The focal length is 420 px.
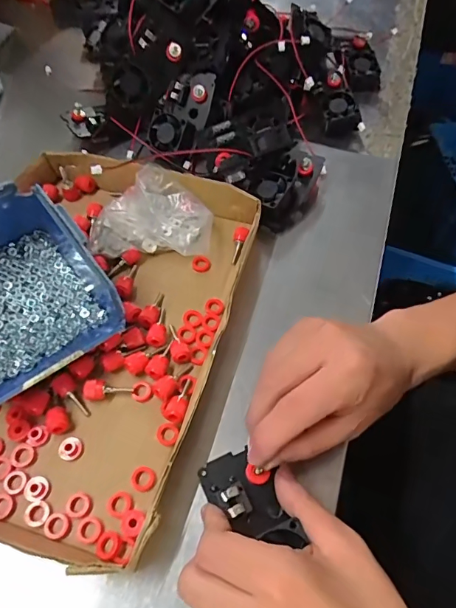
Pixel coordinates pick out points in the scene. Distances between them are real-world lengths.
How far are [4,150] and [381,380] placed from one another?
521mm

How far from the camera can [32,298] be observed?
346 millimetres

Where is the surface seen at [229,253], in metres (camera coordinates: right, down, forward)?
(0.001, -0.047, 0.398)

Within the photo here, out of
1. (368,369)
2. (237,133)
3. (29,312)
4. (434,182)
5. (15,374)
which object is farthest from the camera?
(434,182)

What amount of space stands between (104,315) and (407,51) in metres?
0.59

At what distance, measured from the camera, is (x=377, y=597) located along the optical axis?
208 millimetres

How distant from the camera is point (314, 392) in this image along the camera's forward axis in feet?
0.80

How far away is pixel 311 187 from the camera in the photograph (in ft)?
1.46

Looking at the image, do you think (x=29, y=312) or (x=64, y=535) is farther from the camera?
(x=29, y=312)

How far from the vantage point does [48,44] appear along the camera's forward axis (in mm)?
686

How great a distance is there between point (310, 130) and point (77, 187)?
11.12 inches

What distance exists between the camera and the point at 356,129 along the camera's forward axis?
50.6 centimetres

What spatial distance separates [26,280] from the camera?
352 millimetres

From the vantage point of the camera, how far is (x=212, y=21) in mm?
454

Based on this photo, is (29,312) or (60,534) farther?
(29,312)

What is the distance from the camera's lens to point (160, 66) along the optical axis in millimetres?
439

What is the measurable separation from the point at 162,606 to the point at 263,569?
98mm

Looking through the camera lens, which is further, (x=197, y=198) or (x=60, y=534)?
(x=197, y=198)

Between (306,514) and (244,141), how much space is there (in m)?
0.36

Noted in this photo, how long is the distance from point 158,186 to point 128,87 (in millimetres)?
126

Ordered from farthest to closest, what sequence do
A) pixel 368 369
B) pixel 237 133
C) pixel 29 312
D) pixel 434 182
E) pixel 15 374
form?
pixel 434 182, pixel 237 133, pixel 29 312, pixel 15 374, pixel 368 369

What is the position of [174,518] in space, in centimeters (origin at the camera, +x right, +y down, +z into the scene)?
(-3.7, 15.0, 29.7)

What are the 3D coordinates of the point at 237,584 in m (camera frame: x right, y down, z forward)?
(0.004, 0.136, 0.206)
